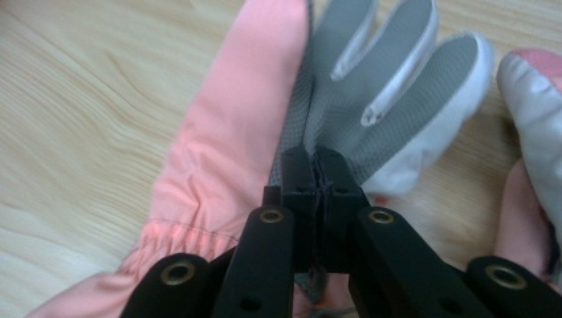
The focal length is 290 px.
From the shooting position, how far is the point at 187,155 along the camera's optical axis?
13.8 centimetres

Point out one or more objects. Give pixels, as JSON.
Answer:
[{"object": "pink glove", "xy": [219, 153]}]

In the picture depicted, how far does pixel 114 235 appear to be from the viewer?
13.5 cm

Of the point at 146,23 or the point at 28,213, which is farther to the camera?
the point at 146,23

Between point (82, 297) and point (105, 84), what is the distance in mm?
121

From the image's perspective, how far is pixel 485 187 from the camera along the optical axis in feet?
0.43

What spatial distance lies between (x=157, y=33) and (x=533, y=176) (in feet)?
0.67

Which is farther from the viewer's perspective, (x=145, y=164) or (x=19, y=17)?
(x=19, y=17)

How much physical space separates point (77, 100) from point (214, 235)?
12.4 centimetres

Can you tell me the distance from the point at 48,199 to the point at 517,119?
211 mm

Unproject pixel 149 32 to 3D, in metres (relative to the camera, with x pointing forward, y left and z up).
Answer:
(0.184, 0.084, 0.082)

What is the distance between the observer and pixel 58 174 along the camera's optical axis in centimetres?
15.0

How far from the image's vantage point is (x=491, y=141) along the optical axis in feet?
0.46

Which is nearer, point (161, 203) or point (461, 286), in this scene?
point (461, 286)

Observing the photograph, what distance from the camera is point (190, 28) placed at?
183mm

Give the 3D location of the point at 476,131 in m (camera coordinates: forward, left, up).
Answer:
(0.142, -0.098, 0.014)

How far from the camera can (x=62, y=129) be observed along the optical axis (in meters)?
0.16

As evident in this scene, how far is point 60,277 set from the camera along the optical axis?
5.09 inches
